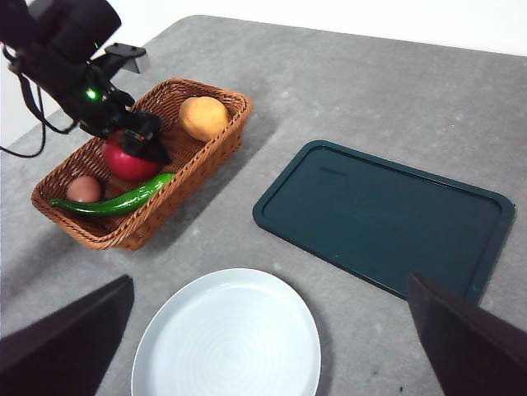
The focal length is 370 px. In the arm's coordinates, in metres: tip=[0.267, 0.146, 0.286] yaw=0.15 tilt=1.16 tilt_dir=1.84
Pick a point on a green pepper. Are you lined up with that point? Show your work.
Green pepper: at (132, 200)
Spot straight below the gripper: below the image
Gap right in the image ≈ -0.235 m
Gap up in the image ≈ 0.272 m
Image right, in the arm's axes = (cos(yaw), sin(yaw)) = (cos(0.15), sin(0.15)) = (0.989, 0.149)
Image up, in the arm's axes = (-sin(yaw), cos(yaw)) = (-0.149, 0.989)
Move = gap right · image right + gap up · image up = -0.235 · (0.989, 0.149) + 0.272 · (-0.149, 0.989) = (-0.273, 0.234) m
Target = tip + move = (0.267, 0.146) + (-0.273, 0.234) = (-0.006, 0.380) m
Length of the move = √((-0.273)² + 0.234²) = 0.360 m
Lined up (within 0.02 m)? 0.360 ≥ 0.02, so no
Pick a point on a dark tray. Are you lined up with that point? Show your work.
Dark tray: at (384, 220)
Spot straight below the gripper: below the image
Gap right in the image ≈ 0.075 m
Gap up in the image ≈ 0.216 m
Image right, in the arm's axes = (cos(yaw), sin(yaw)) = (cos(0.15), sin(0.15)) = (0.989, 0.149)
Image up, in the arm's axes = (-sin(yaw), cos(yaw)) = (-0.149, 0.989)
Move = gap right · image right + gap up · image up = 0.075 · (0.989, 0.149) + 0.216 · (-0.149, 0.989) = (0.042, 0.225) m
Target = tip + move = (0.267, 0.146) + (0.042, 0.225) = (0.309, 0.371) m
Length of the move = √(0.042² + 0.225²) = 0.229 m
Lined up (within 0.02 m)? 0.229 ≥ 0.02, so no
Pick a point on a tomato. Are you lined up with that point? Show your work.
Tomato: at (125, 167)
Spot straight below the gripper: below the image
Gap right in the image ≈ -0.248 m
Gap up in the image ≈ 0.318 m
Image right, in the arm's axes = (cos(yaw), sin(yaw)) = (cos(0.15), sin(0.15)) = (0.989, 0.149)
Image up, in the arm's axes = (-sin(yaw), cos(yaw)) = (-0.149, 0.989)
Move = gap right · image right + gap up · image up = -0.248 · (0.989, 0.149) + 0.318 · (-0.149, 0.989) = (-0.293, 0.278) m
Target = tip + move = (0.267, 0.146) + (-0.293, 0.278) = (-0.026, 0.424) m
Length of the move = √((-0.293)² + 0.278²) = 0.404 m
Lined up (within 0.02 m)? 0.404 ≥ 0.02, so no
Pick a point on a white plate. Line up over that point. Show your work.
White plate: at (235, 333)
Spot straight below the gripper: below the image
Gap right in the image ≈ -0.098 m
Gap up in the image ≈ 0.102 m
Image right, in the arm's axes = (cos(yaw), sin(yaw)) = (cos(0.15), sin(0.15)) = (0.989, 0.149)
Image up, in the arm's axes = (-sin(yaw), cos(yaw)) = (-0.149, 0.989)
Move = gap right · image right + gap up · image up = -0.098 · (0.989, 0.149) + 0.102 · (-0.149, 0.989) = (-0.112, 0.086) m
Target = tip + move = (0.267, 0.146) + (-0.112, 0.086) = (0.155, 0.232) m
Length of the move = √((-0.112)² + 0.086²) = 0.141 m
Lined up to begin with (within 0.02 m)? 0.141 ≥ 0.02, so no
